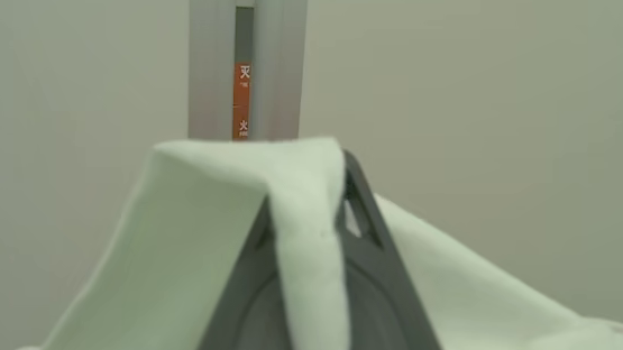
I'd like the distance from the camera to pixel (584, 206). (Unit: mm) Tell me briefly. Answer: 518 mm from the camera.
What distance is pixel (99, 109) from the camera at in mm? Tell me briefly. Answer: Roughly 351 mm from the viewpoint.
Which one is less deep in the scene, pixel (612, 88) or pixel (6, 193)? Answer in a sentence. Answer: Pixel (6, 193) sits closer.
Range to pixel (367, 107) in mm? Tell me briefly. Answer: 417 mm or so.
Let me know the depth of pixel (486, 58). (Unit: mm) Tell me briefly. Answer: About 440 mm from the camera.
